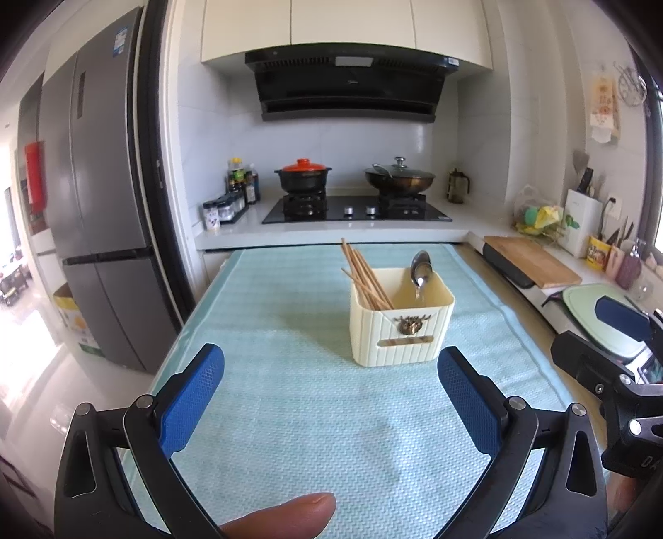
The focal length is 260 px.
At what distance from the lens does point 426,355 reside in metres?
0.410

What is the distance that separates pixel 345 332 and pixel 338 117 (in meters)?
1.137

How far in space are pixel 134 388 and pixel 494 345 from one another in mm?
1724

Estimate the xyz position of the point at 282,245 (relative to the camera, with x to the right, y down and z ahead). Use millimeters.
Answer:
(-163, -102, 876)

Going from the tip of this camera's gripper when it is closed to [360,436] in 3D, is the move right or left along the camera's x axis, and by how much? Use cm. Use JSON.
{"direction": "right", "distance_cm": 4.3}

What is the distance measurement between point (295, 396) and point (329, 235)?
58.7 cm

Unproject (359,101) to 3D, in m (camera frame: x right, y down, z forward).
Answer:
(0.147, -0.830, 1.024)

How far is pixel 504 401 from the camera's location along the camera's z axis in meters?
0.064

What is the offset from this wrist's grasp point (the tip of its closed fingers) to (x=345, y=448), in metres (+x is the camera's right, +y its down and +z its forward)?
(0.022, 0.200, 0.158)

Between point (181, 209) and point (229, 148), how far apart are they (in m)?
0.599

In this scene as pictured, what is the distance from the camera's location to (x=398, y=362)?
1.355 feet

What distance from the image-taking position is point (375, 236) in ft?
2.821

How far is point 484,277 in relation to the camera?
2.193 feet

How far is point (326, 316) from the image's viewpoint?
545 mm

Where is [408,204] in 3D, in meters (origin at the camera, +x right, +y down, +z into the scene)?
(0.339, -0.302, 1.036)

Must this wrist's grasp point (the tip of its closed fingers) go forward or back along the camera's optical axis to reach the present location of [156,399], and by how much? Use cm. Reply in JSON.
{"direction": "back", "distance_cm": 6.7}

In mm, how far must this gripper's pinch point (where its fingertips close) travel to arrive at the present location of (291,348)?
358

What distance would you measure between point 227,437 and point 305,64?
1255 mm

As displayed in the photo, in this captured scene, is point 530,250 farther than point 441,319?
Yes

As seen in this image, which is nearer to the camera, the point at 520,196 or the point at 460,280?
the point at 460,280

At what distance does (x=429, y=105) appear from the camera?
1014mm

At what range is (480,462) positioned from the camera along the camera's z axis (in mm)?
235

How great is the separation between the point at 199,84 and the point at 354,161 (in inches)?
34.39

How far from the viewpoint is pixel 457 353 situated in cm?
9.8

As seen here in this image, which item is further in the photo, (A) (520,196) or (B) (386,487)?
(A) (520,196)

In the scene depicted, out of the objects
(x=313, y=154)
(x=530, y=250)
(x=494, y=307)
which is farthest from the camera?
(x=313, y=154)

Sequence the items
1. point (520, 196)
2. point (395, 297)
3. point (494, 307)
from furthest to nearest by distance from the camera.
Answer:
point (520, 196), point (494, 307), point (395, 297)
